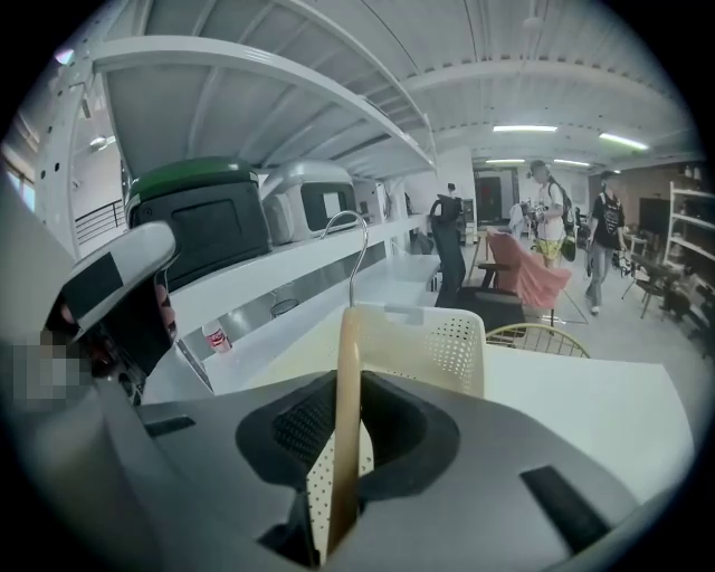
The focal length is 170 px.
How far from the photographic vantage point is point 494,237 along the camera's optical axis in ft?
3.665

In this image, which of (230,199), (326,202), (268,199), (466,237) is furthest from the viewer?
(466,237)

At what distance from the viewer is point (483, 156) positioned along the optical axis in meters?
3.251

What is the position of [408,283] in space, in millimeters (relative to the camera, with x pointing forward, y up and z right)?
(1064, 36, 362)

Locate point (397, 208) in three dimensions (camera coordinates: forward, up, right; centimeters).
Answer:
(168.9, 87.0, 48.2)

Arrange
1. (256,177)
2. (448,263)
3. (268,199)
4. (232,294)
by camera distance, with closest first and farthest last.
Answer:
1. (232,294)
2. (256,177)
3. (268,199)
4. (448,263)

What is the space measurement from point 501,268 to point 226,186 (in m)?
1.525

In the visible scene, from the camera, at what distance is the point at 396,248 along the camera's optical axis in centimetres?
190.0

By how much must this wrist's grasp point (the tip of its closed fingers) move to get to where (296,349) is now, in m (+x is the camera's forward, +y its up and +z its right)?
(0.142, -0.041, -0.080)

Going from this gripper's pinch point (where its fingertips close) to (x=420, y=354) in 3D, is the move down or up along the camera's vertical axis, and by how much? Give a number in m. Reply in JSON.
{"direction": "down", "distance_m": 0.069}

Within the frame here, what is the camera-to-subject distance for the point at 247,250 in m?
0.309

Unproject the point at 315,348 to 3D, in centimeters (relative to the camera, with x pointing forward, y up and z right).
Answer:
(27.9, -10.2, -6.4)

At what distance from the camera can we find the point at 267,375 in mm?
206

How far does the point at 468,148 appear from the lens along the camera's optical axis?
3.101 m

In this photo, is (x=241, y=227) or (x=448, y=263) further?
(x=448, y=263)

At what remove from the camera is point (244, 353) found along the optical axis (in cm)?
55.9

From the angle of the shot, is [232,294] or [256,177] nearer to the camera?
[232,294]

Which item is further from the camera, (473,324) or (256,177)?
(256,177)

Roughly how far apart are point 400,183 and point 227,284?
74.60 inches

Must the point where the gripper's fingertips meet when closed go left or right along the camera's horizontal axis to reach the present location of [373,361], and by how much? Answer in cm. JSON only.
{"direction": "right", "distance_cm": 5.4}

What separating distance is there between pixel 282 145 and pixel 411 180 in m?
4.830

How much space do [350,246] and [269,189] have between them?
34.3 cm

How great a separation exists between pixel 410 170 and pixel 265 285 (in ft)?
4.938

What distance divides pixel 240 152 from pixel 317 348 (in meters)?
0.766

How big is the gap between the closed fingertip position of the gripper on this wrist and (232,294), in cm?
18.0

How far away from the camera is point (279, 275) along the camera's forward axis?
24.8 cm

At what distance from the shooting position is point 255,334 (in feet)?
2.287
